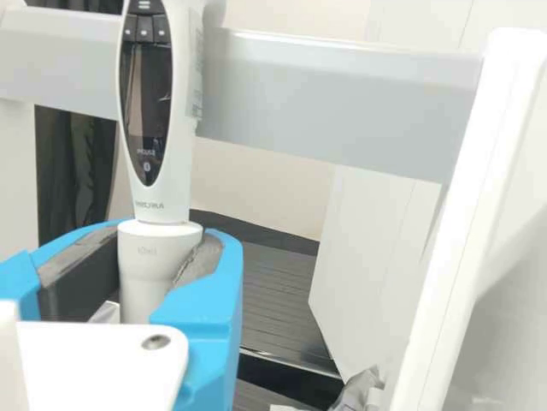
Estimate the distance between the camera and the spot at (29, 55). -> 7.6 inches.
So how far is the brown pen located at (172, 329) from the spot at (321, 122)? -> Not in view.
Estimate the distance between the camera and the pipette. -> 4.2 inches.
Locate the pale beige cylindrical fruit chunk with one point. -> Not in view.
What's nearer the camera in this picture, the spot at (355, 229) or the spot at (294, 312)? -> The spot at (355, 229).
